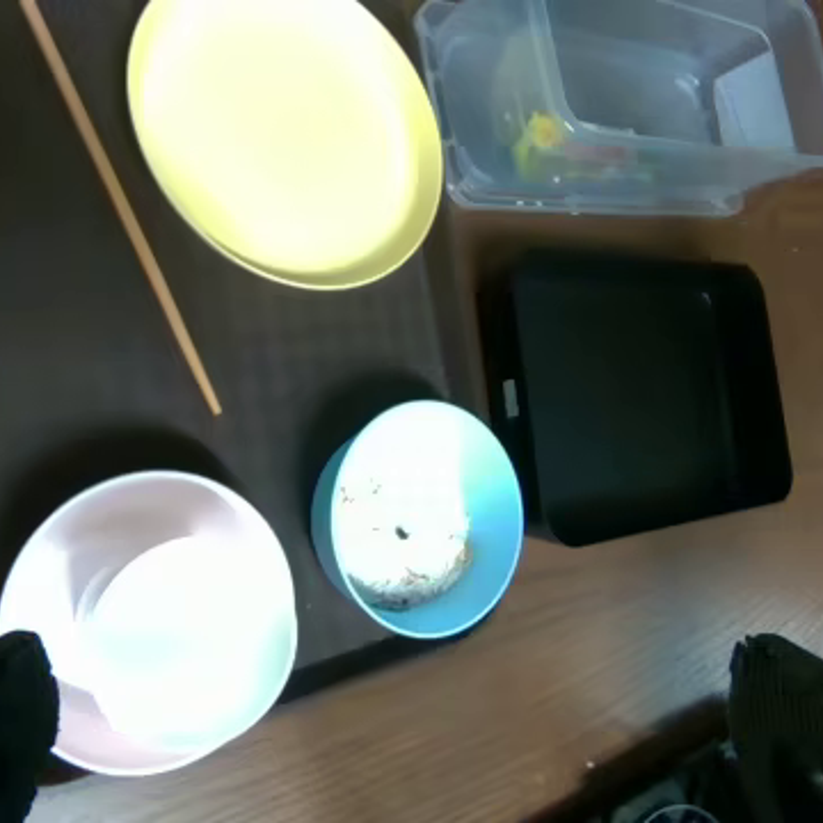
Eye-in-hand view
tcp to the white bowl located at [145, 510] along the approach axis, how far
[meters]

0.195 meters or so.

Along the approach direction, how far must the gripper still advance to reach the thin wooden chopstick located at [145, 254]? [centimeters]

Something like 28.9 centimeters.

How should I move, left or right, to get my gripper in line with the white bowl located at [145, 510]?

My answer: left.

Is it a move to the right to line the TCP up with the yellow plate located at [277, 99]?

No.

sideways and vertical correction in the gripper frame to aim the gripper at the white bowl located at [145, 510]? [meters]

Move the gripper 0.103 meters left and 0.105 meters down.

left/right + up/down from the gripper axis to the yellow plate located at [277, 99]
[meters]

Move 0.062 meters left and 0.048 meters up.

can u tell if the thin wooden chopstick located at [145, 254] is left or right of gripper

Left.

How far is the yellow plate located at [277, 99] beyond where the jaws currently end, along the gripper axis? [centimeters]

Something like 37.6 centimeters.

